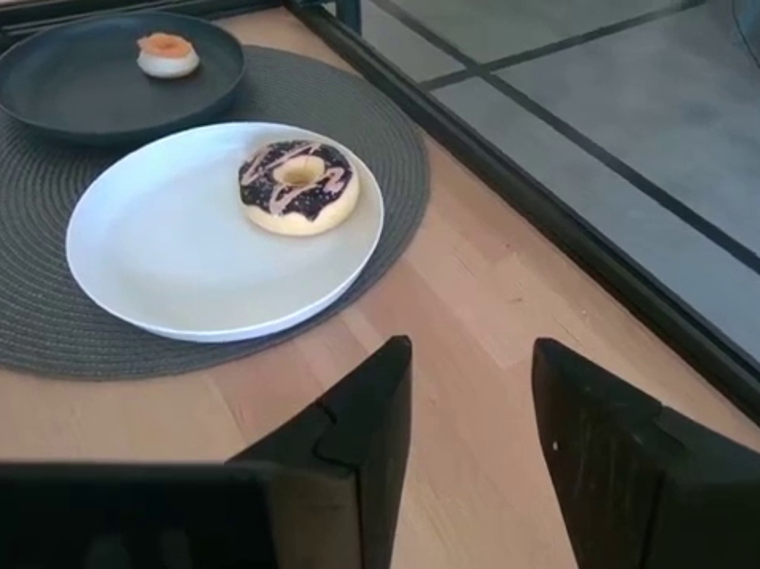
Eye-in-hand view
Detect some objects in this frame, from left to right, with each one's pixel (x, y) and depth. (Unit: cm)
- white plate: [162, 240], 33.8 cm
- chocolate frosted donut: [296, 186], 34.1 cm

